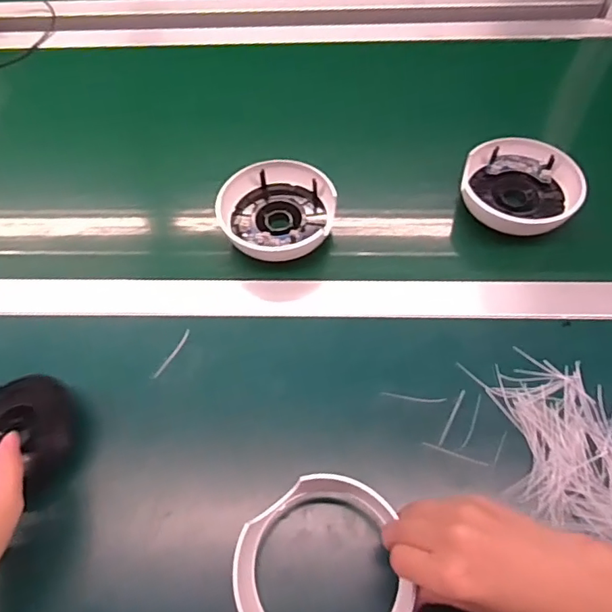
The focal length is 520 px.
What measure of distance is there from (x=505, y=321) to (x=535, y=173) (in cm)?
17.9

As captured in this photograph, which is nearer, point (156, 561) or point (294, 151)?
point (156, 561)

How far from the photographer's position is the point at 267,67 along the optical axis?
96.8 centimetres

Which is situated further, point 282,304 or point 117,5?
point 117,5

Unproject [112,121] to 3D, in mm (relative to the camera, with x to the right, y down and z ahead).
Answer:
(-375, -357, 1004)

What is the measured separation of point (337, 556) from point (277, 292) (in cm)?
26.4

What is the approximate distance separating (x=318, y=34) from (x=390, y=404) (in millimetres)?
697

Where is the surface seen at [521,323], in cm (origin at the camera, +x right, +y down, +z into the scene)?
(19.5, 1.6, 46.8)

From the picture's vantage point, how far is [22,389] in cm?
43.2

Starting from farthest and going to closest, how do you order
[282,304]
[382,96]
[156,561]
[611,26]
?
[382,96] → [611,26] → [282,304] → [156,561]

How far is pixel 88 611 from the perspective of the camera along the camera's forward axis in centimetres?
37.4

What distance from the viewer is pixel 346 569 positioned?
0.371 metres

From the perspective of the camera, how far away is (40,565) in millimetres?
383

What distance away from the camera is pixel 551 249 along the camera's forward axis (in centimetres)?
51.0

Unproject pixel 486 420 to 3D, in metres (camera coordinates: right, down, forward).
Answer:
(0.149, 0.094, 0.426)

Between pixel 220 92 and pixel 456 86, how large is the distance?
437 millimetres

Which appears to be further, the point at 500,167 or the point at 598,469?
the point at 500,167

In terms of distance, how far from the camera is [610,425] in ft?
1.380

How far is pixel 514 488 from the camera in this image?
396mm

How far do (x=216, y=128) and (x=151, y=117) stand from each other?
12.6 centimetres

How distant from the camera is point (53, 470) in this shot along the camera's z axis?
407 mm

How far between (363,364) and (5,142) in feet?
2.763

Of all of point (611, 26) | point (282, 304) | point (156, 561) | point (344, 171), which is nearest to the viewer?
point (156, 561)
